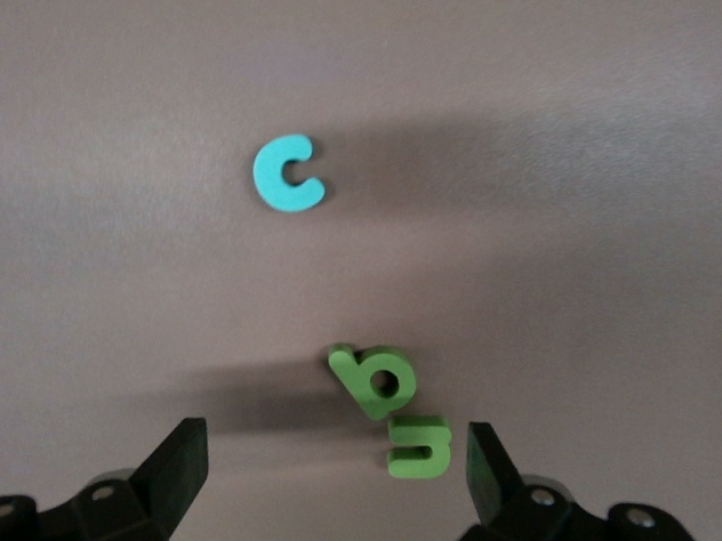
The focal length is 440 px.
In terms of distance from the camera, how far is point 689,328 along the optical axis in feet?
0.572

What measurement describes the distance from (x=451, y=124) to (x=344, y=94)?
39 mm

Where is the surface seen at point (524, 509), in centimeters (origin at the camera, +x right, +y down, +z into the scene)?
(3.7, 5.5, 9.9)

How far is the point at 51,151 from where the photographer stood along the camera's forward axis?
5.90 inches

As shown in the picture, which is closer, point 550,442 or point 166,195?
point 166,195

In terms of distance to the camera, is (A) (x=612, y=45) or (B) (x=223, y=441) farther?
(B) (x=223, y=441)

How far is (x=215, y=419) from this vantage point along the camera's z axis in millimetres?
172

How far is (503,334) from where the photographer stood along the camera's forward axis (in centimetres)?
17.1

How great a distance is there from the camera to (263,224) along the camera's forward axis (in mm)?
158

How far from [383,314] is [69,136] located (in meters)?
0.125

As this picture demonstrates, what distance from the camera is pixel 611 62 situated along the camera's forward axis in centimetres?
15.3

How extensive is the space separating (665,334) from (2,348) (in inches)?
10.00

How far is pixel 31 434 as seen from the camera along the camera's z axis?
6.67 inches

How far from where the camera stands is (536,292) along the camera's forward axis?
0.552ft

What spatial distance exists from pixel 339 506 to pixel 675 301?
0.521 feet

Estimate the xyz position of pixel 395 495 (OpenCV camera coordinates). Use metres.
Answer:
(0.015, 0.094, 0.183)

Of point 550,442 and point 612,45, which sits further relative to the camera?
point 550,442

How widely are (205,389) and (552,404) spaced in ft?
0.454

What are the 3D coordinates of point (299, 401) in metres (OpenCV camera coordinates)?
(-0.024, 0.051, 0.172)

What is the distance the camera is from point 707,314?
174 mm

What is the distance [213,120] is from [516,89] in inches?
4.14
